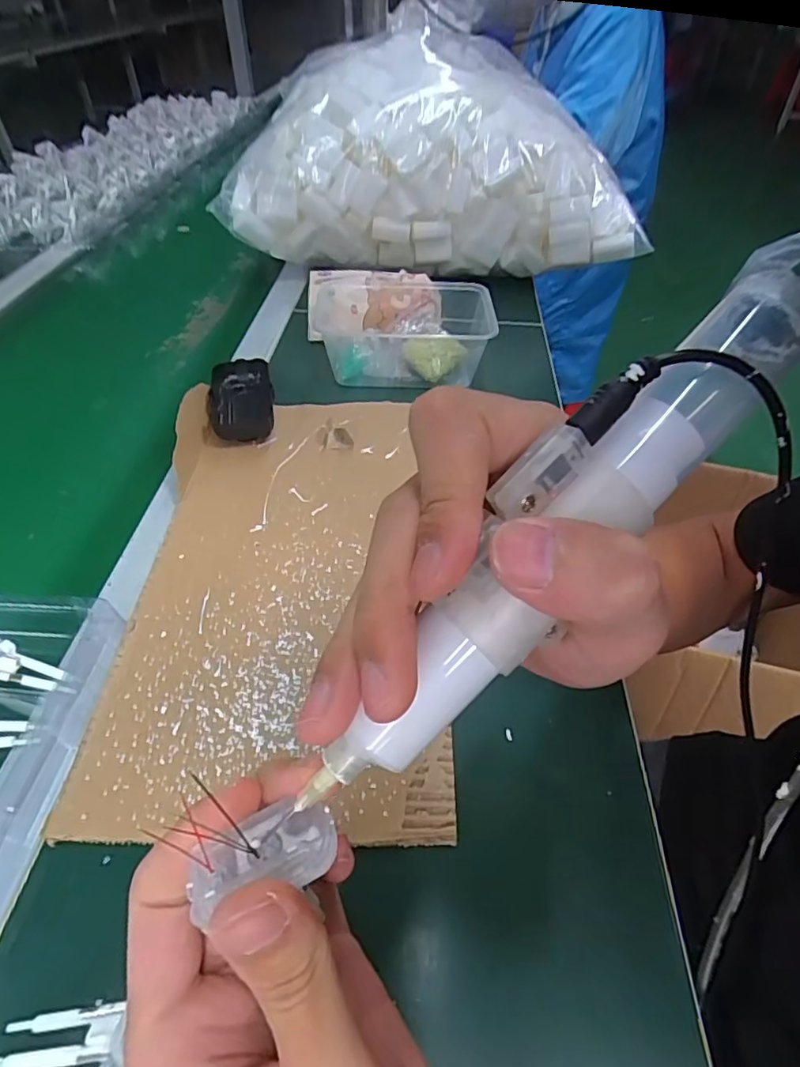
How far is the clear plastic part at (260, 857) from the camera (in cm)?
14.1
